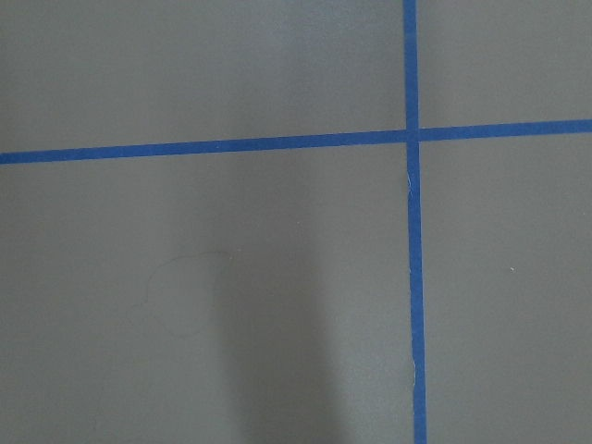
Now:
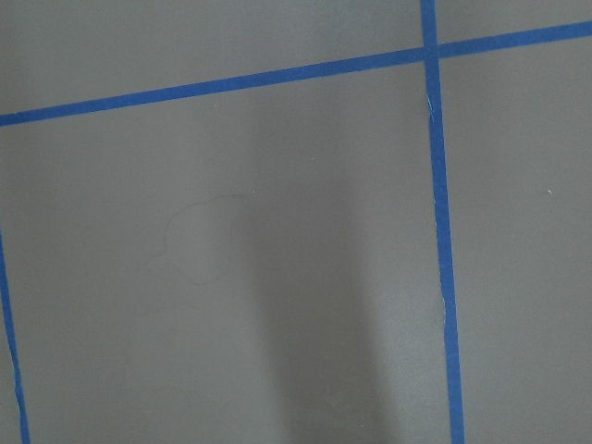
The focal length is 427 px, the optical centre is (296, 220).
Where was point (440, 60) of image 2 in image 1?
[421, 143]
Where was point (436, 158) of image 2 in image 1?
[412, 231]
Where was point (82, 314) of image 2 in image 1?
[54, 361]
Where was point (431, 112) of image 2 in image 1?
[410, 189]
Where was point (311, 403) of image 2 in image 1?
out of view
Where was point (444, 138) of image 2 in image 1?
[421, 213]
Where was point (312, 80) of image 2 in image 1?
[302, 149]
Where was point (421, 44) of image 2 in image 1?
[404, 127]
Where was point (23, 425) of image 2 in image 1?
out of view
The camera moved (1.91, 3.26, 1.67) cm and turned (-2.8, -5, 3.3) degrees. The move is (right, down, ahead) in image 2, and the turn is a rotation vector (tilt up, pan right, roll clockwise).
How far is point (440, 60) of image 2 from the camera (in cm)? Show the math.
Match in image 1: (421, 143)
Lens distortion: small
With the camera's turn undone = (421, 143) rotated by (2.8, 5, -3.3) degrees = (459, 110)
Disparity in y = 110 - 60 = 50 px
Pixels from centre = 110 - 220 = -110 px
Depth = (focal length * move down - pixels from centre * move ahead) / disparity = (427 * 3.26 - (-110) * 1.67) / 50 = (1392.02 - (-183.7)) / 50 = 1575.72 / 50 = 31.5 cm
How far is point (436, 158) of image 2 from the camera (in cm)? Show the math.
Match in image 1: (412, 231)
Lens distortion: small
With the camera's turn undone = (412, 231) rotated by (2.8, 5, -3.3) degrees = (453, 202)
Disparity in y = 202 - 158 = 44 px
Pixels from centre = 202 - 220 = -18 px
Depth = (focal length * move down - pixels from centre * move ahead) / disparity = (427 * 3.26 - (-18) * 1.67) / 44 = (1392.02 - (-30.06)) / 44 = 1422.08 / 44 = 32.3 cm
